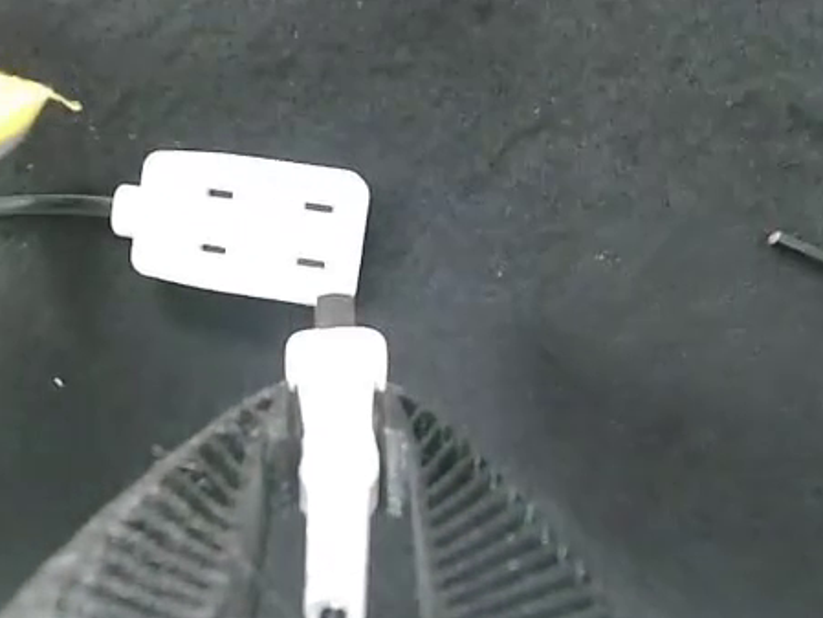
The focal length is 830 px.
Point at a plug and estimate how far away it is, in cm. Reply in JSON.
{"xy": [338, 365], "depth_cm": 12.5}
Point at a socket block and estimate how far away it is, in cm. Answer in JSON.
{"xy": [242, 222], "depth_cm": 17.9}
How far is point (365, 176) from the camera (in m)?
0.20
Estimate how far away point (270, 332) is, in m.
0.20
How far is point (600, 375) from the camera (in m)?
0.20
